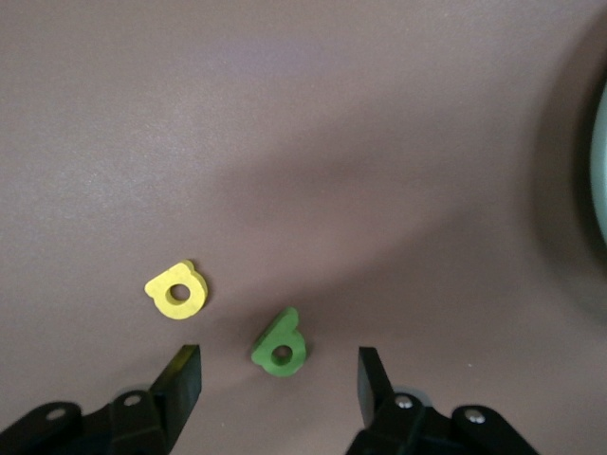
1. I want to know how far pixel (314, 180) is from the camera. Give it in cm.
17.6
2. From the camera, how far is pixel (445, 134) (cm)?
17.5
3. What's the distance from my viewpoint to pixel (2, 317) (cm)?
17.9
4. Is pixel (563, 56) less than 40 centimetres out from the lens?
Yes
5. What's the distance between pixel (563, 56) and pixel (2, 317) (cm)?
29.8
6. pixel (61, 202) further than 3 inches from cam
Yes
